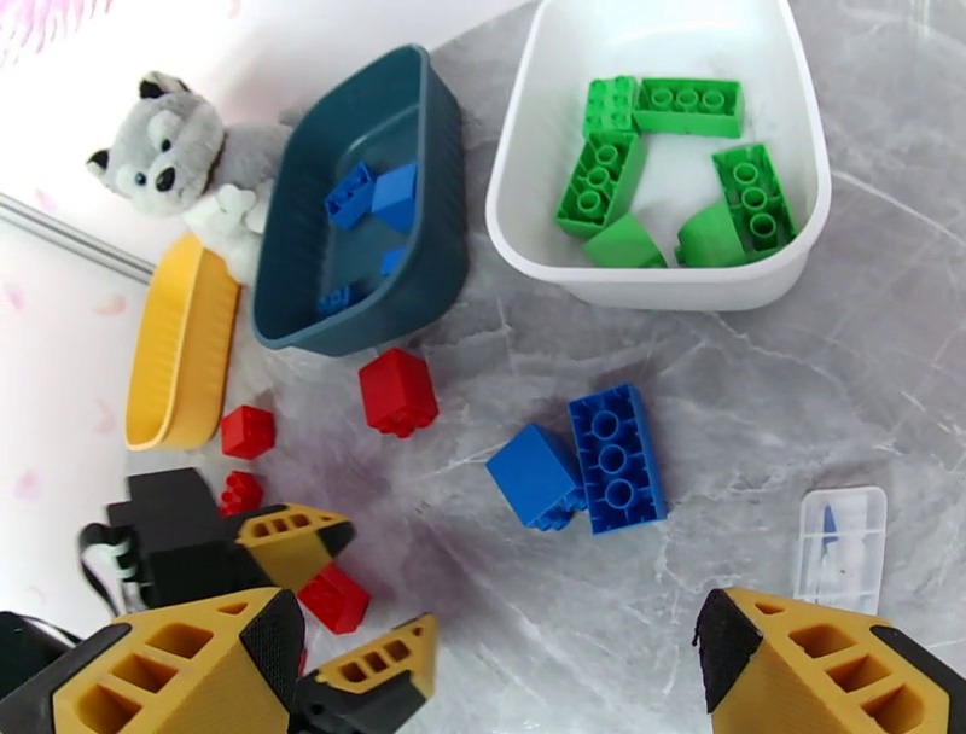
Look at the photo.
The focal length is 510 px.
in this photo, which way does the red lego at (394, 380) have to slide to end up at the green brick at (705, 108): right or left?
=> right
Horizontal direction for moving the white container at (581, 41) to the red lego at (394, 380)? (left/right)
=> left
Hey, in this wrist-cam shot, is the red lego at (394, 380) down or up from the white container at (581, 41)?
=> down
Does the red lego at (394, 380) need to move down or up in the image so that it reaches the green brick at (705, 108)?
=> up
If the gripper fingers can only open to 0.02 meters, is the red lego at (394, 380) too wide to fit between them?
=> yep
